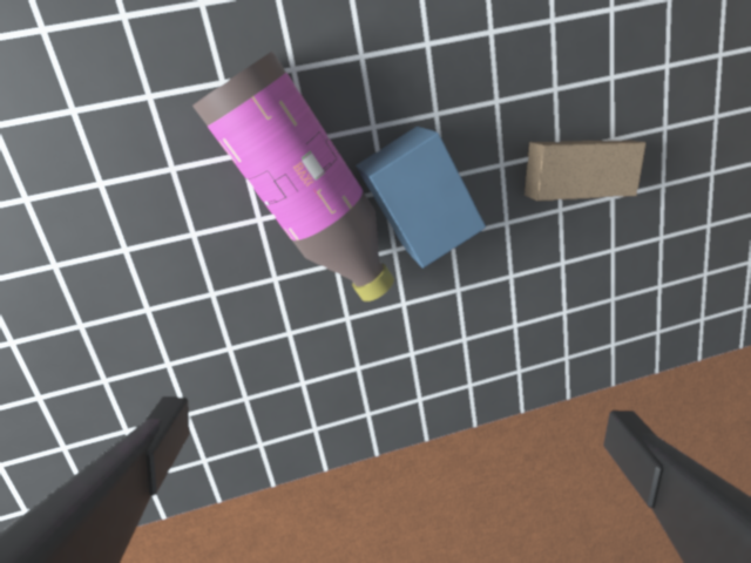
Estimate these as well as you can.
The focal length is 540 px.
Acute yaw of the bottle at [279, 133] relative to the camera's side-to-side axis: 58 deg
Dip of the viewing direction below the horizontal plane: 66 deg
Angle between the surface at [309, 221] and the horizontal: 22 deg
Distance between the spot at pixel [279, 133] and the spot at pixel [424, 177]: 10 cm
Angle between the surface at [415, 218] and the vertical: 90 deg
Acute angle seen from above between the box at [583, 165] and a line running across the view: 0 deg
